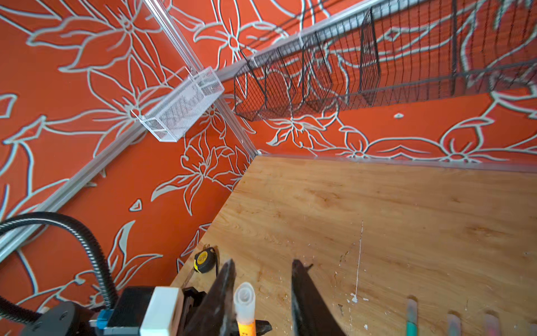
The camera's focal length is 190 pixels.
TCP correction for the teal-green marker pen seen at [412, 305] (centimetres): right: 28.0, down: 28.6
